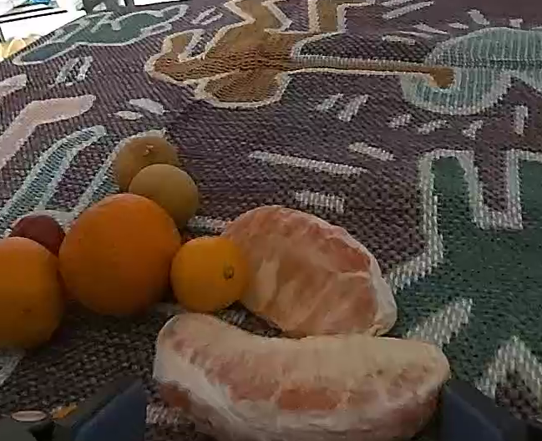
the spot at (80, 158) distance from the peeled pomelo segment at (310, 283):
162 mm
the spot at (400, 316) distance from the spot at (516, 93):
155 mm
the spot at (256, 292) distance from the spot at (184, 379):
45 mm
